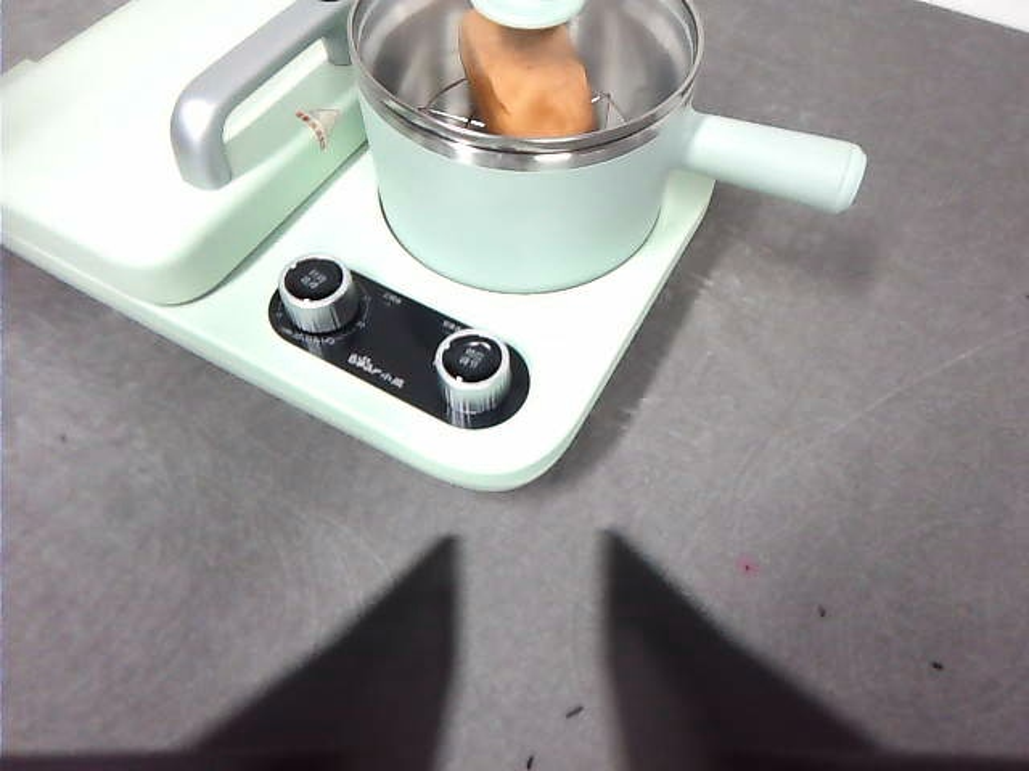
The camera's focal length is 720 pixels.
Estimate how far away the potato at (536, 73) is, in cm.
34.5
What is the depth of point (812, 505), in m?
0.364
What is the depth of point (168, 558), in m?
0.340
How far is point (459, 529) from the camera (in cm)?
35.2
